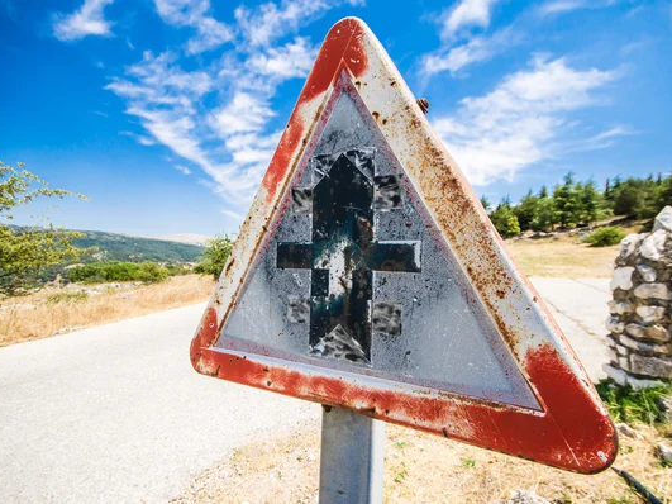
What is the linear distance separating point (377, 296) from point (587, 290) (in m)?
12.5

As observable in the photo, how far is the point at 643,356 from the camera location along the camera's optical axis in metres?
3.09

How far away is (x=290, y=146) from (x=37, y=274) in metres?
10.8

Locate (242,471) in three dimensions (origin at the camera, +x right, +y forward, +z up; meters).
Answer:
(-0.73, 2.51, -1.71)

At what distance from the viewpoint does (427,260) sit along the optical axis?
728 mm

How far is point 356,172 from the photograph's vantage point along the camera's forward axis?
2.69 feet

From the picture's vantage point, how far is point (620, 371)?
330 cm

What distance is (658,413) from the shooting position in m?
2.66

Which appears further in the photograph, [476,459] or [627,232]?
[627,232]

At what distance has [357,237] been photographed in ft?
2.65

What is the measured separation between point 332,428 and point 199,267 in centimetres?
2012

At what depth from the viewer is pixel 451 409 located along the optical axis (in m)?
0.67

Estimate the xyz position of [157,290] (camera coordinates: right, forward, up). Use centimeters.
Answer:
(-660, 1198, -142)

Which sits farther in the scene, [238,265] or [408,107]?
[238,265]

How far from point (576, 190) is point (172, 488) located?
45.7 metres

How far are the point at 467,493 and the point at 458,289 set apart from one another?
2134 mm

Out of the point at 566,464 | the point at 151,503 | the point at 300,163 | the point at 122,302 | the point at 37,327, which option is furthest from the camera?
the point at 122,302

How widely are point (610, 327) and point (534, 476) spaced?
224cm

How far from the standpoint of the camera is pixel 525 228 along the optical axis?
4373 cm

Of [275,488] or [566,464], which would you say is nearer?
[566,464]

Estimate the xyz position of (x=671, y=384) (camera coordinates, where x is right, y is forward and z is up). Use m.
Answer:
(3.16, 2.90, -1.24)

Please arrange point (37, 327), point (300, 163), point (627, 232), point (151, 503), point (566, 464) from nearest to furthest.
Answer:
point (566, 464)
point (300, 163)
point (151, 503)
point (37, 327)
point (627, 232)

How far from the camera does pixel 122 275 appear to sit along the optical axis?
122 ft
